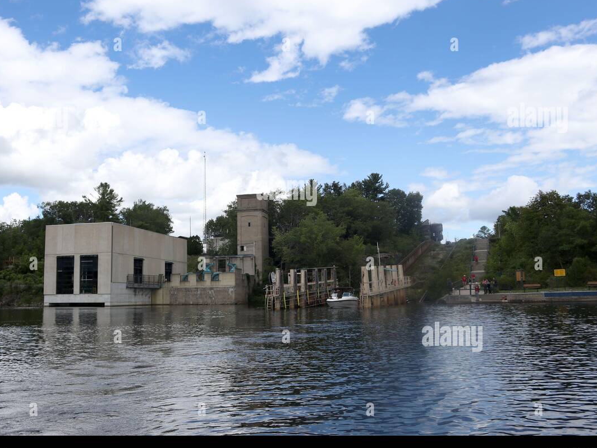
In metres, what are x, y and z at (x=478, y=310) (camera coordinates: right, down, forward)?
(13.74, 6.59, 45.09)

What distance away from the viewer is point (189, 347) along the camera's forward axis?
23.3 metres

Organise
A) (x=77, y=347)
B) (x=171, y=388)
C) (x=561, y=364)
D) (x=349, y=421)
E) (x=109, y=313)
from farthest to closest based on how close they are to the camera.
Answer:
(x=109, y=313), (x=77, y=347), (x=561, y=364), (x=171, y=388), (x=349, y=421)

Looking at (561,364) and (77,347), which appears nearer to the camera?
(561,364)

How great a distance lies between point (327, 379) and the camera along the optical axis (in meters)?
15.2

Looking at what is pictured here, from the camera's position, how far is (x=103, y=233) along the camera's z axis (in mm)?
70737

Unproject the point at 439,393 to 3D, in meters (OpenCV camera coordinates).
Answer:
(3.16, 3.80, 13.25)

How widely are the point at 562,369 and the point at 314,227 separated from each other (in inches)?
2437

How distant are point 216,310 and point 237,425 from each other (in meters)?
51.2

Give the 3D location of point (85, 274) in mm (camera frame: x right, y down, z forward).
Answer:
(-26190, 6162, 71245)

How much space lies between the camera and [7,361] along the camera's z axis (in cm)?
1914

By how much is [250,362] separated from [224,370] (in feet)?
5.56

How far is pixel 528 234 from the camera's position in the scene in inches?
2692

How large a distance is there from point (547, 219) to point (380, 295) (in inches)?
921

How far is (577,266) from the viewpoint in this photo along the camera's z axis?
5841 cm

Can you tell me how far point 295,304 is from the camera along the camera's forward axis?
62.1m

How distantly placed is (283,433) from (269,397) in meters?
3.07

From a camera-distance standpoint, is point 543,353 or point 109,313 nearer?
point 543,353

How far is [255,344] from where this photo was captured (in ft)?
79.3

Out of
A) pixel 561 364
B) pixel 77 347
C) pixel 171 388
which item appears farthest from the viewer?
pixel 77 347

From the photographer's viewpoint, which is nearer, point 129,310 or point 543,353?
point 543,353

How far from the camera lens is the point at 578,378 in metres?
15.0
